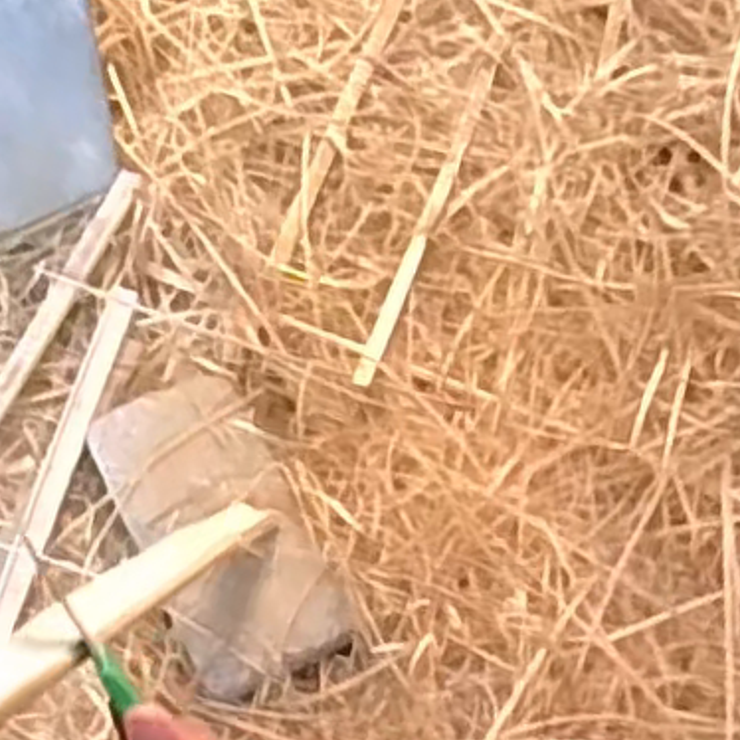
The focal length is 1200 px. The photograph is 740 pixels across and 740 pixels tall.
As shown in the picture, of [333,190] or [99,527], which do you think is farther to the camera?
[333,190]

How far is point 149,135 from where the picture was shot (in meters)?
0.94

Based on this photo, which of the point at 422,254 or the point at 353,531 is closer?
the point at 353,531

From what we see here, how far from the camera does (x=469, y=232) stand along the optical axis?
0.95 metres

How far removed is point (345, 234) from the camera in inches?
36.74

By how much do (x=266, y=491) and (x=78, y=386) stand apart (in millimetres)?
179

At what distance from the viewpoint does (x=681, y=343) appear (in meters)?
0.88

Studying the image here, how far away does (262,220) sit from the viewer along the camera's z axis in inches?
36.35

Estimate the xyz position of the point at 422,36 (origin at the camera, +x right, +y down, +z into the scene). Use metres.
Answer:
(0.043, -0.282, 1.036)

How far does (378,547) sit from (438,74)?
44.1 cm

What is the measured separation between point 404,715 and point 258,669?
0.313 feet

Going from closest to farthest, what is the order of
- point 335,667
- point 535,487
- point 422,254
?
point 335,667
point 535,487
point 422,254

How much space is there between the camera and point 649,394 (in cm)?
87.3

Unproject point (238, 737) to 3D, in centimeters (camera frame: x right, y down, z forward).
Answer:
(-8.1, 22.7, 73.3)

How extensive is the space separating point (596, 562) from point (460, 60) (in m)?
0.46

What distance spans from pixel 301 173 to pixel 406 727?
443 millimetres

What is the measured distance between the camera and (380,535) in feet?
2.54

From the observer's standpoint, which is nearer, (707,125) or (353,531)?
(353,531)

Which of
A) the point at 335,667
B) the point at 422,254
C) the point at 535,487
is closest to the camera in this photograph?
the point at 335,667

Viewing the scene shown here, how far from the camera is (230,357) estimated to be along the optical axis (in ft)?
2.86

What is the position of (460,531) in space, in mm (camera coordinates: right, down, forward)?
(57, 104, 776)

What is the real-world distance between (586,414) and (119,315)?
0.35 metres

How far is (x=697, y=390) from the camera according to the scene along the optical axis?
867 mm
